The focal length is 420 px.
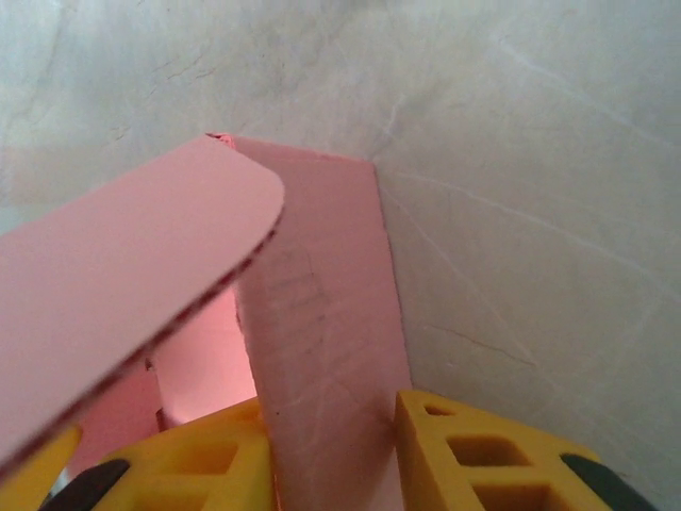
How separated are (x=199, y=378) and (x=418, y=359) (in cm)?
10.6

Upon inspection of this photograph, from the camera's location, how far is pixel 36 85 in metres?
0.24

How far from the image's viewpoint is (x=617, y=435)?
0.07m

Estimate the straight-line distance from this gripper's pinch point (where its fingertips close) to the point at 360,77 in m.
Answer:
0.08

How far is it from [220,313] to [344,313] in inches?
3.32

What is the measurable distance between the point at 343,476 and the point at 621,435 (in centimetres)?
5.1

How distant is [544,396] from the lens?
3.24 inches

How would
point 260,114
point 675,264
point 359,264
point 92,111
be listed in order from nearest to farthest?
1. point 675,264
2. point 359,264
3. point 260,114
4. point 92,111

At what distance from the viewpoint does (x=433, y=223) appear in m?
0.09

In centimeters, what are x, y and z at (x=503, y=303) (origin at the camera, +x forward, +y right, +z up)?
(8.4, 3.4, -1.0)

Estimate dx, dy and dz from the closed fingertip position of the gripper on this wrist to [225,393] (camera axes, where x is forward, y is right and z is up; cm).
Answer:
(6.7, -4.4, -1.7)

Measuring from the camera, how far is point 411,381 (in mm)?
101

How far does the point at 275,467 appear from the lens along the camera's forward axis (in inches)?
2.82

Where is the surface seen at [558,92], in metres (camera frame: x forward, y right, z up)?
(0.072, 0.038, 0.028)

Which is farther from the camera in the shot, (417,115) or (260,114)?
(260,114)

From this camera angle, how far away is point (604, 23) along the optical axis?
0.07 meters

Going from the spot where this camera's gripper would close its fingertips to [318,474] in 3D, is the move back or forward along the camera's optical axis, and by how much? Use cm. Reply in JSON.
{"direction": "back", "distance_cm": 1.9}

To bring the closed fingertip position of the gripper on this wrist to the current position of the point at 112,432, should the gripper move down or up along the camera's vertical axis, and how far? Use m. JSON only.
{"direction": "down", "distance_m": 0.039}

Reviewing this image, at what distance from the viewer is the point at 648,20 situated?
0.204ft

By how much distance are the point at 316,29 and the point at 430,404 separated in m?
0.09

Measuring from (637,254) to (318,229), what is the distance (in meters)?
0.05

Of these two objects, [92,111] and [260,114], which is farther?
[92,111]

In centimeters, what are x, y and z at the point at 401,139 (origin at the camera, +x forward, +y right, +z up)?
(9.3, 1.5, 2.6)

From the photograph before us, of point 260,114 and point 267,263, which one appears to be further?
point 260,114

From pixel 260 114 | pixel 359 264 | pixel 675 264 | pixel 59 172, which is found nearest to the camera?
pixel 675 264

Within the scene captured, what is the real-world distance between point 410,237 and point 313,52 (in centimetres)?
5.3

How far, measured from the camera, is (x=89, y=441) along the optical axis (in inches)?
6.61
